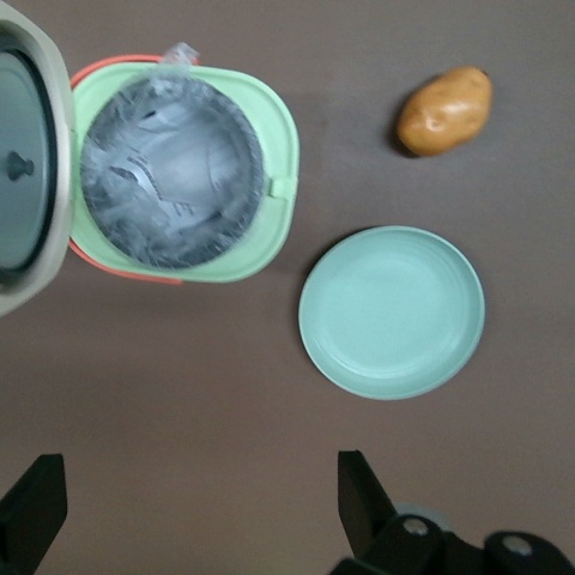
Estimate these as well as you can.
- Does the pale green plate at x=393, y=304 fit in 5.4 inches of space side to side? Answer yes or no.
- No
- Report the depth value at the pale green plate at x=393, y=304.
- Roughly 52.2 centimetres.
